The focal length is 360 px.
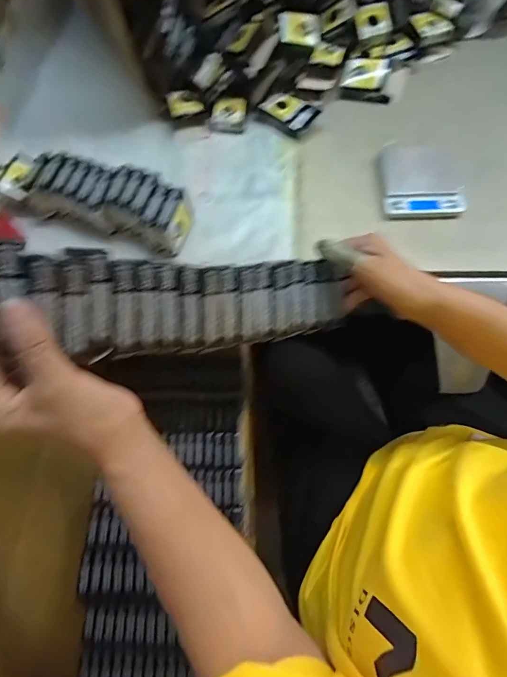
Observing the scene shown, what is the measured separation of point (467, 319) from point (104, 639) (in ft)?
2.638

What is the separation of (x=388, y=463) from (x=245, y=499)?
18.7 centimetres

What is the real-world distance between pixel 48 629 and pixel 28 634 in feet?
0.167

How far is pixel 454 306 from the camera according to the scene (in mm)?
337

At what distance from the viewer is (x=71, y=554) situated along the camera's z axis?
26.58 inches

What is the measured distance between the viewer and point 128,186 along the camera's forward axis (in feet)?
1.624

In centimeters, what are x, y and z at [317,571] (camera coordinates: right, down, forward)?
(7.5, 27.6, 43.1)

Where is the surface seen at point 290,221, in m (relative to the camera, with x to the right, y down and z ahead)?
(0.056, -0.176, 0.538)

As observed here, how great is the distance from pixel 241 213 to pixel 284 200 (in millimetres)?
67

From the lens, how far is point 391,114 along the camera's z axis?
2.042 feet

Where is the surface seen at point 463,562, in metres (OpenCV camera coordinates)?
(0.138, 0.147, 0.239)

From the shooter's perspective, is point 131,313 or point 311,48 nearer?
point 131,313

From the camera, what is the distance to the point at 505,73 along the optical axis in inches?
27.01

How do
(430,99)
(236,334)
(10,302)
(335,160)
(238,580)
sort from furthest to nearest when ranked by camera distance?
(430,99) > (335,160) > (236,334) > (238,580) > (10,302)

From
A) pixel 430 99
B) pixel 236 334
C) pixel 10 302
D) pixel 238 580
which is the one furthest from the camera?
pixel 430 99

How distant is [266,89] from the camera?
611 mm

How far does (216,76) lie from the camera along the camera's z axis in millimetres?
581

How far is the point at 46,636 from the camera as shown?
555 millimetres

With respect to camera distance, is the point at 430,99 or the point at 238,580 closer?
the point at 238,580

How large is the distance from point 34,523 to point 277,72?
2.814 feet

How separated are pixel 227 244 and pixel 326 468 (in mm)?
384

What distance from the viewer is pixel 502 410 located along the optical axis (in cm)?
50.8
